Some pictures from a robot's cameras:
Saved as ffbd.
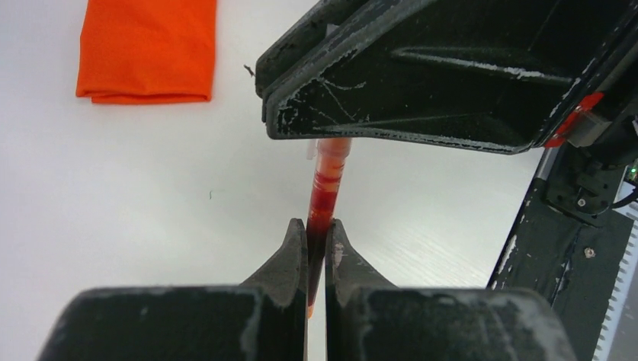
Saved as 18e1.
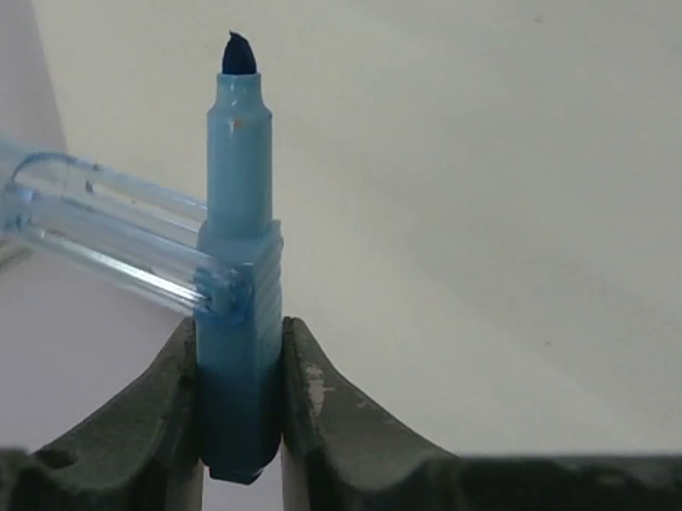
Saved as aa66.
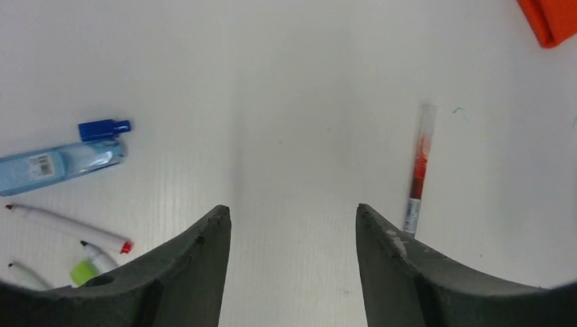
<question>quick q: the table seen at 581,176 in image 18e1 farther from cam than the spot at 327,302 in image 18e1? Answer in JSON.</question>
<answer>{"result": false}</answer>
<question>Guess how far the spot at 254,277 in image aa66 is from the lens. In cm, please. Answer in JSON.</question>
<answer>{"result_cm": 27.8}</answer>
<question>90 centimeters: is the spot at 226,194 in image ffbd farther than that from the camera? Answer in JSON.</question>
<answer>{"result": false}</answer>
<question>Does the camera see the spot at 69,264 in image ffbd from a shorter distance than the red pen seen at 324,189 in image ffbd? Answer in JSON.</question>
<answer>{"result": false}</answer>
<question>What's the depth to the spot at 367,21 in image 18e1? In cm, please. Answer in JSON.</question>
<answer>{"result_cm": 29.7}</answer>
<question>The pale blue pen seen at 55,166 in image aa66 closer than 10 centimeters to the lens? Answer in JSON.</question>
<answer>{"result": false}</answer>
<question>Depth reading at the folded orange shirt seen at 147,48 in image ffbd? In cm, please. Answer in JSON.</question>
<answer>{"result_cm": 39.5}</answer>
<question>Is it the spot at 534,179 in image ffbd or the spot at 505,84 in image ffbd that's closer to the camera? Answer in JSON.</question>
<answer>{"result": "spot at 505,84 in image ffbd"}</answer>
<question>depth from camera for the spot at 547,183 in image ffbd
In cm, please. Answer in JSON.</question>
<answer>{"result_cm": 37.0}</answer>
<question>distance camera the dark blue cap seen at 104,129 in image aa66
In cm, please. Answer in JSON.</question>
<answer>{"result_cm": 25.4}</answer>
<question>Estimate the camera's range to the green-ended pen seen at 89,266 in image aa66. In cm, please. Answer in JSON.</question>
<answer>{"result_cm": 25.3}</answer>
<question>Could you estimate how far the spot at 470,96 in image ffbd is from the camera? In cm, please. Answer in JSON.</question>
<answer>{"result_cm": 10.0}</answer>
